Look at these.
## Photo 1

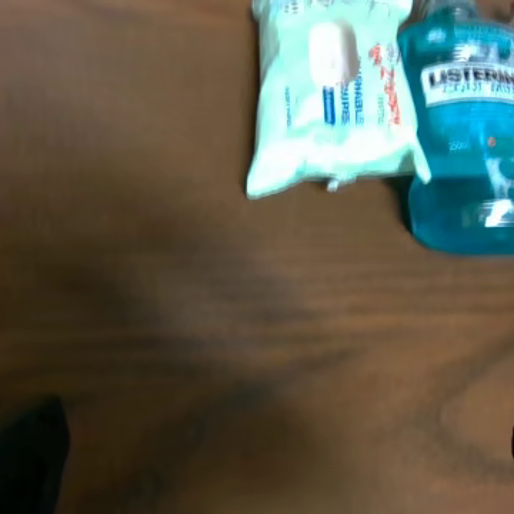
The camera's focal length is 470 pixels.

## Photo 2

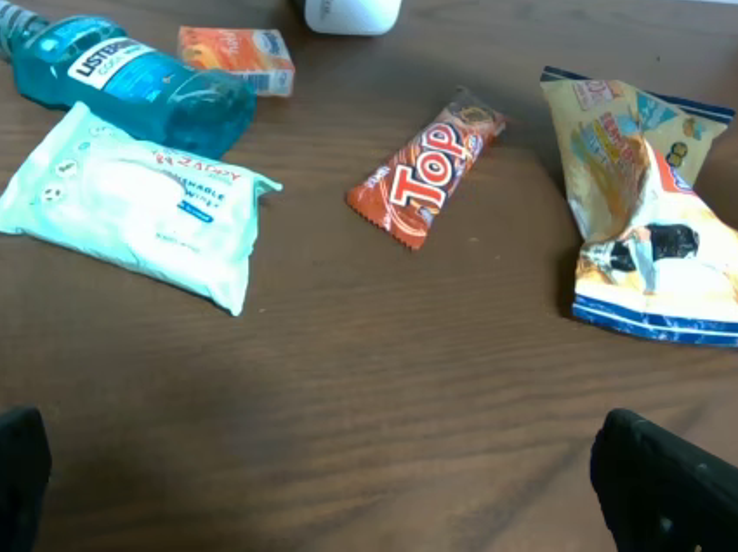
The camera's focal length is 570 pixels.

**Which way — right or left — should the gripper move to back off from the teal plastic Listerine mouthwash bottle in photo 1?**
left

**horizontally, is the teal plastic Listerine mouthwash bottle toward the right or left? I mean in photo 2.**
left

